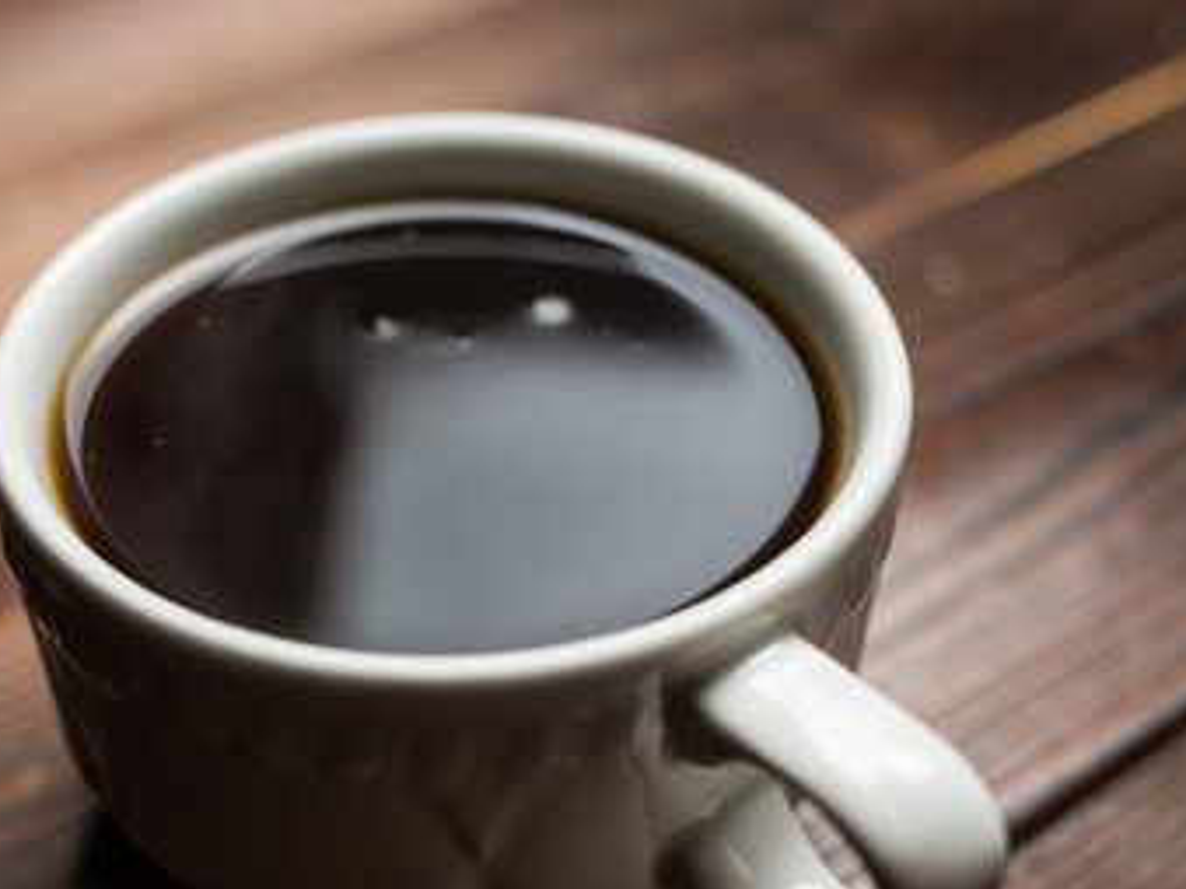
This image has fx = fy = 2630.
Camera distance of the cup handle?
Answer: 8.8 inches
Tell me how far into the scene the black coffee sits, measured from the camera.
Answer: 10.9 inches
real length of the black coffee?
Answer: 3.2 inches
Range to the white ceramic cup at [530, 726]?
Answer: 9.2 inches
